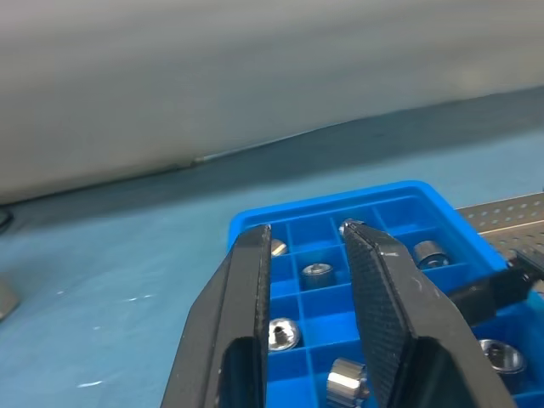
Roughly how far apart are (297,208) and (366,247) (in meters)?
0.297

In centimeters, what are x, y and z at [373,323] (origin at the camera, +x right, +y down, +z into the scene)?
(2.2, 2.6, 7.4)

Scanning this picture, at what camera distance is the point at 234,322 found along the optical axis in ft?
0.202

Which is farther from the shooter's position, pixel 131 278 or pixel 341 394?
pixel 131 278

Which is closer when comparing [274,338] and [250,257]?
[250,257]

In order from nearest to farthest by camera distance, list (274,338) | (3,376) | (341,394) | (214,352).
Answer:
1. (214,352)
2. (341,394)
3. (274,338)
4. (3,376)

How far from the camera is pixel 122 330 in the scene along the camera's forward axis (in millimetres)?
358

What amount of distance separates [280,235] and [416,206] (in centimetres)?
15.4

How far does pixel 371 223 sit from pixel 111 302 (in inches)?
12.68

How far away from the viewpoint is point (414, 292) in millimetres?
65

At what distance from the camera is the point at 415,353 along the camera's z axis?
59mm

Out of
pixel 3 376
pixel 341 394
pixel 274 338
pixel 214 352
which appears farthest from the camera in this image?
pixel 3 376

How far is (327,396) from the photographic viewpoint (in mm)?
225

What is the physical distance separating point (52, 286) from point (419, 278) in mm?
514

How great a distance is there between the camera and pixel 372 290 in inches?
2.92

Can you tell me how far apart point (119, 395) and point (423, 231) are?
323 millimetres

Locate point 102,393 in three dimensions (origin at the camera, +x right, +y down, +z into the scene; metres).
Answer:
(-0.156, 0.171, 0.300)

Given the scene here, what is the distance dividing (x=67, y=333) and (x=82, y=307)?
0.037 metres

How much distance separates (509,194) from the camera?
1.335ft

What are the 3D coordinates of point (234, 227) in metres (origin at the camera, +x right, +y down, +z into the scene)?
(-0.043, 0.023, 0.374)

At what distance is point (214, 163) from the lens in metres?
0.675

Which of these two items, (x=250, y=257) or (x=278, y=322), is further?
(x=278, y=322)

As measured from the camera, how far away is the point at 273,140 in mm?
662
